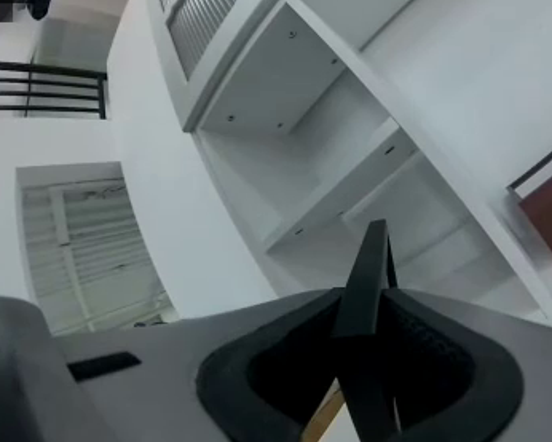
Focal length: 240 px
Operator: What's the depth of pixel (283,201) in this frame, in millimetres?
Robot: Roughly 457 millimetres.
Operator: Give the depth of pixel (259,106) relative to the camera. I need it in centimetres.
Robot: Roughly 44.5 centimetres.
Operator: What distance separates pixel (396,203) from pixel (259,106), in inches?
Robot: Roughly 13.3 inches.
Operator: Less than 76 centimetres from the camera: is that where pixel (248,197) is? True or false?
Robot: True.
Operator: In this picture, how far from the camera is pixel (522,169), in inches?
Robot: Roughly 10.4 inches.
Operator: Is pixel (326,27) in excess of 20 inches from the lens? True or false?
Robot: False.
